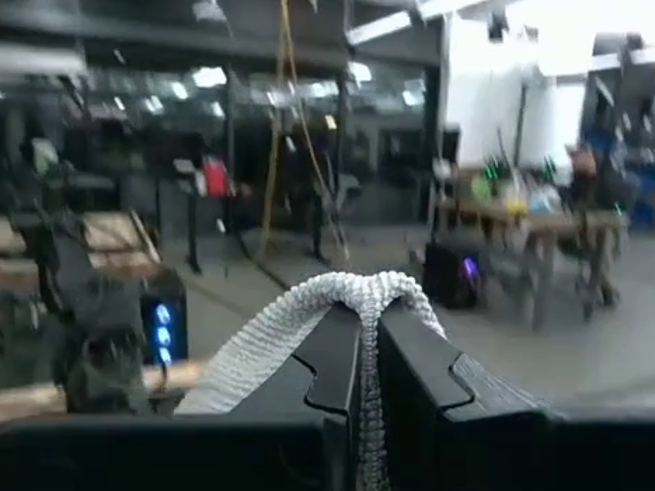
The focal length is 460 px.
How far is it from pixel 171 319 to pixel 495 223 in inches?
102.70

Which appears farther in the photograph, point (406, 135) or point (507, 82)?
point (406, 135)

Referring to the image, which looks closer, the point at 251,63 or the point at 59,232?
the point at 59,232

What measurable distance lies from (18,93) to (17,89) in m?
0.037

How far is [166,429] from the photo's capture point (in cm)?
3.5

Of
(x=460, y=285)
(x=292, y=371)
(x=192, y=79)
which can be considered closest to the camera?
(x=292, y=371)

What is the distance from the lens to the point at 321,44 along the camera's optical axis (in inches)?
194.73

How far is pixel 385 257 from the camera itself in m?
5.048

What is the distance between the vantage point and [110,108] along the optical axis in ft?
13.947

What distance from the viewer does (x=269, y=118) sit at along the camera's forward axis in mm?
4876

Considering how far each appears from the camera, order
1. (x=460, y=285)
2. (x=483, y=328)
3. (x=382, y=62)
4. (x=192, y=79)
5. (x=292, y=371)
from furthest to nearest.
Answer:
1. (x=382, y=62)
2. (x=192, y=79)
3. (x=460, y=285)
4. (x=483, y=328)
5. (x=292, y=371)

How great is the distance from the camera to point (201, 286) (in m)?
4.117

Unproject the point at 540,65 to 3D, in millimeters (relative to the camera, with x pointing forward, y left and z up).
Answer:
(4674, -2201, 1861)

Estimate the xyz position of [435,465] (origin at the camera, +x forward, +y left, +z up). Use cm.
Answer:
(6.3, -1.5, -3.0)

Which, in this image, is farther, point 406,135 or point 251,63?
point 406,135

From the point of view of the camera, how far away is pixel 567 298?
3748mm

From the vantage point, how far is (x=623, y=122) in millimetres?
4586

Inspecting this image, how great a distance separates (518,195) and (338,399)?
3929 mm

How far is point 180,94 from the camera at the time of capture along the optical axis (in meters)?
4.474

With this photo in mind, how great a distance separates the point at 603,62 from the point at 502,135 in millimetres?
1149

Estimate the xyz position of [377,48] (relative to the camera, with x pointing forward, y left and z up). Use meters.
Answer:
(5.190, -0.576, 2.249)

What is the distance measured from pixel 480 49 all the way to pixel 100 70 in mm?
3882

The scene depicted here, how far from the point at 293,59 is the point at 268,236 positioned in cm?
193.2
